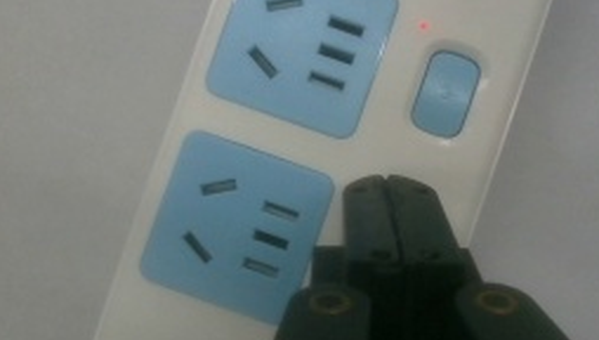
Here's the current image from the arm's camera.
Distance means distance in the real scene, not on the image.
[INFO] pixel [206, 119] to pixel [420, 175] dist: 48 millimeters
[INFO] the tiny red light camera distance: 110 millimeters
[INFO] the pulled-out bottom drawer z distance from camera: no pulled-out bottom drawer visible
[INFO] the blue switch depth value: 108 millimeters
